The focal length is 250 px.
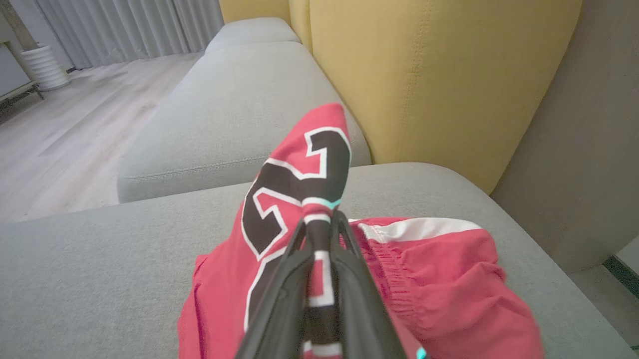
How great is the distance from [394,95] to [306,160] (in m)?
0.41

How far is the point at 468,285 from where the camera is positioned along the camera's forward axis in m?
0.17

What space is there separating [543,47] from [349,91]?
42.9 cm

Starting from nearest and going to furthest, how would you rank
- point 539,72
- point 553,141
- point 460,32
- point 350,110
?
point 460,32 < point 539,72 < point 553,141 < point 350,110

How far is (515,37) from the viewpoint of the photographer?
36.0cm

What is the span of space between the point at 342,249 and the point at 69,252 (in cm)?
37.7

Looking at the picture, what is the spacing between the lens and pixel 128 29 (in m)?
2.72

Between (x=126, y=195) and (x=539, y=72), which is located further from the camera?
(x=126, y=195)

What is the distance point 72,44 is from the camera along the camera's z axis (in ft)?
8.87

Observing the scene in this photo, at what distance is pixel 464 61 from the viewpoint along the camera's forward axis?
0.38m

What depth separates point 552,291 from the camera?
22.9 centimetres

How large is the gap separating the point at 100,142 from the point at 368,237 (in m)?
1.74

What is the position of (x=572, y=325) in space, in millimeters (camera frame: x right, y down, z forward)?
(219, 109, 200)

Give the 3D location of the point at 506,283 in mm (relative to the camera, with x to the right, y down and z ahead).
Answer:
(181, 82, 234)

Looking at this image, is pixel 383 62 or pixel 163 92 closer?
pixel 383 62

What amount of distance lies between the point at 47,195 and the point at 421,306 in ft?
4.99

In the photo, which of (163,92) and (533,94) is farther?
(163,92)

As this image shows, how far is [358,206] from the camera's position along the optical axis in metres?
0.32

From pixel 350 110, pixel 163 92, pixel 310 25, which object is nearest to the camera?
pixel 350 110

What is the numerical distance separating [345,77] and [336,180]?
2.329 feet

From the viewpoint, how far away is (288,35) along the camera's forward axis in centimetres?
145.8

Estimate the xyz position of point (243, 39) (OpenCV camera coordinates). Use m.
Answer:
(-0.451, -0.944, 1.427)

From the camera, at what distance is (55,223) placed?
0.34 m
